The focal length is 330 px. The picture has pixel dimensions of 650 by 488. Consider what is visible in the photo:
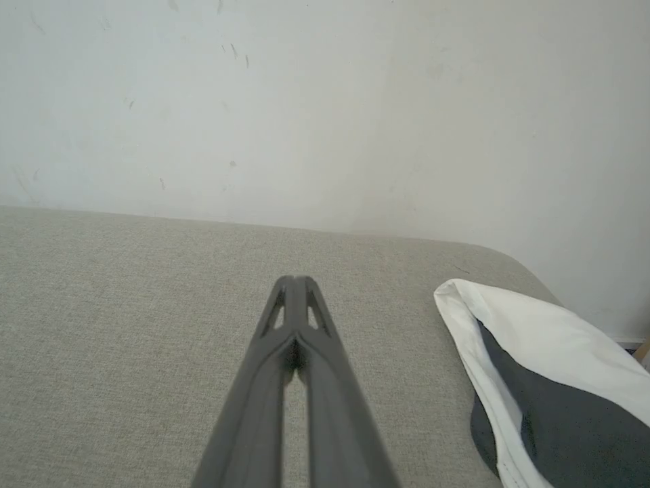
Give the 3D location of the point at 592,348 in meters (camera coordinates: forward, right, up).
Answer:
(0.271, 0.207, -0.081)

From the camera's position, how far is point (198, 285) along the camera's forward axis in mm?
315

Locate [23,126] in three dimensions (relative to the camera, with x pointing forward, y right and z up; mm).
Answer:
(488, -488, 191)

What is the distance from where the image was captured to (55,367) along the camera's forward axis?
0.219 metres

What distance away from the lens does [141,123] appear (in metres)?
0.495

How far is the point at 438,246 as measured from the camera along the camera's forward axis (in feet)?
1.600

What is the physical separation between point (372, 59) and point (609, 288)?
2.151 feet

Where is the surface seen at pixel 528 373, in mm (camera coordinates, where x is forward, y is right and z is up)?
(261, 152, -97)

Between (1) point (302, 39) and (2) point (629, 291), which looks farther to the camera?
(2) point (629, 291)

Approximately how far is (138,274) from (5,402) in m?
0.144

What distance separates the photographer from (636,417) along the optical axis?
0.715 feet

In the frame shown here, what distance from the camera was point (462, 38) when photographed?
17.75 inches

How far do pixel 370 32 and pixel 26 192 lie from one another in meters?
0.639

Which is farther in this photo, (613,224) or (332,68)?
(613,224)

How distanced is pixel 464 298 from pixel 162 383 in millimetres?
270

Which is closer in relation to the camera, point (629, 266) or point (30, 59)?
point (30, 59)

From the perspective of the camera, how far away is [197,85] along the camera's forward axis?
1.539ft

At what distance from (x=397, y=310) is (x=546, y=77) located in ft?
1.335

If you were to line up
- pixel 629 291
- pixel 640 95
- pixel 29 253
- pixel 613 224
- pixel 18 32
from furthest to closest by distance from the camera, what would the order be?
pixel 629 291 → pixel 613 224 → pixel 640 95 → pixel 18 32 → pixel 29 253

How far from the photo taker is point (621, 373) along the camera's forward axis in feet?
0.806

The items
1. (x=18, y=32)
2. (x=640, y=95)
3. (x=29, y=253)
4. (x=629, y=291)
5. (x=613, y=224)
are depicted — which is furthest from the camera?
(x=629, y=291)

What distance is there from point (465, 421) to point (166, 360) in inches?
8.80

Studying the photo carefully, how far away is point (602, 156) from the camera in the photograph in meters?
0.547
